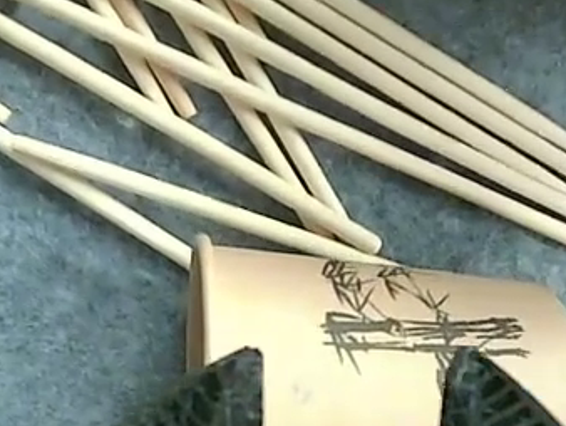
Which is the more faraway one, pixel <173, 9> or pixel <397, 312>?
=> Pixel <173, 9>
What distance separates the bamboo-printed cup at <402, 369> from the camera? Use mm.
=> 152 millimetres
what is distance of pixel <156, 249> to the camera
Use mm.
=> 210 millimetres
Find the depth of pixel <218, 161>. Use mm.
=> 205 millimetres
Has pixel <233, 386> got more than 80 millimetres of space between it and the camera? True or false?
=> True
